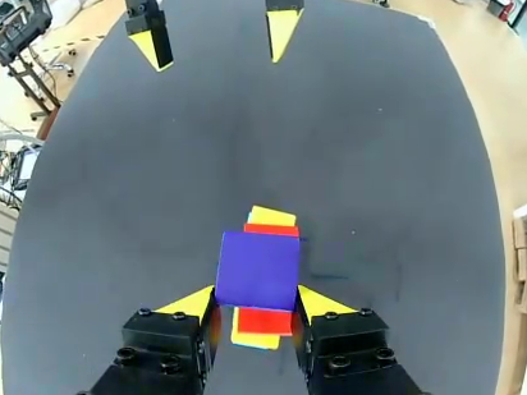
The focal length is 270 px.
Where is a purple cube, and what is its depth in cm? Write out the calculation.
Position in the image: (259, 271)
Endpoints: (219, 267), (297, 274)
Size in the image = √((297 − 219)² + (274 − 267)²) = 78 px
Actual size ≈ 2.9 cm
Depth = focal length × actual size ÷ size in the image = 270 × 2.9 ÷ 78 = 10.0 cm
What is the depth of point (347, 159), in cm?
30.1
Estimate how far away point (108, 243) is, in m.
0.261
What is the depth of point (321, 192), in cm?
28.6
